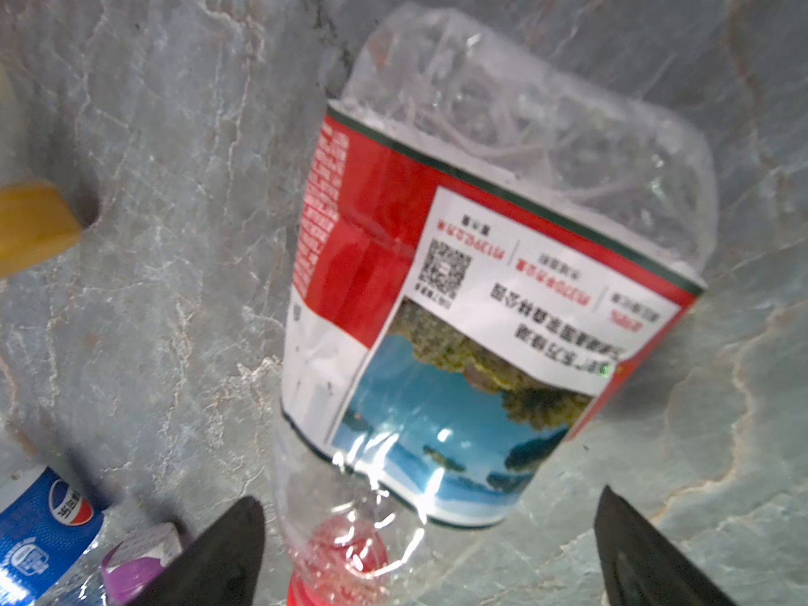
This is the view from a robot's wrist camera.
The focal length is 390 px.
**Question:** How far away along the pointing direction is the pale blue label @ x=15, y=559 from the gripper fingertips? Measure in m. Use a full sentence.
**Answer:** Counting only the direction the gripper points, the pale blue label @ x=15, y=559 is ahead of the jaw tips by 0.051 meters.

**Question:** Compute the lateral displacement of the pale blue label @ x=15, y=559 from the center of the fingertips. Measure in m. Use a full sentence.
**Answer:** The side offset from the fingertips to the pale blue label @ x=15, y=559 works out to 0.193 meters to the left.

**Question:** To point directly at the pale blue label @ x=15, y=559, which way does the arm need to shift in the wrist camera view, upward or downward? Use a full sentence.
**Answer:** In the camera picture, the jaws need to travel toward the pale blue label @ x=15, y=559 by going down.

